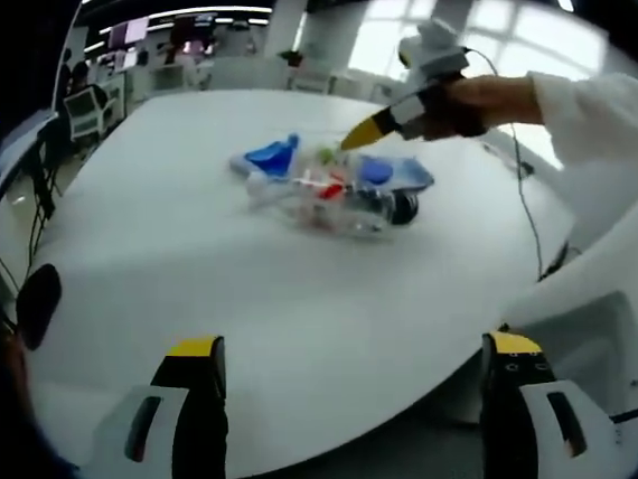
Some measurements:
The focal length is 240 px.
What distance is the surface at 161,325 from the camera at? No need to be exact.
About 0.16 m.
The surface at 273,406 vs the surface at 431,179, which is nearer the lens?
The surface at 273,406.
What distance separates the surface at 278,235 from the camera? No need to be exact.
About 0.26 m.
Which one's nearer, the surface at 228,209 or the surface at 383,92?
The surface at 228,209.
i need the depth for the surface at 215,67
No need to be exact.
About 1.01 m.
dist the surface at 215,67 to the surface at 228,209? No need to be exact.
About 1.30 m.
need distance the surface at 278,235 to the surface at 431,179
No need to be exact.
About 0.23 m.
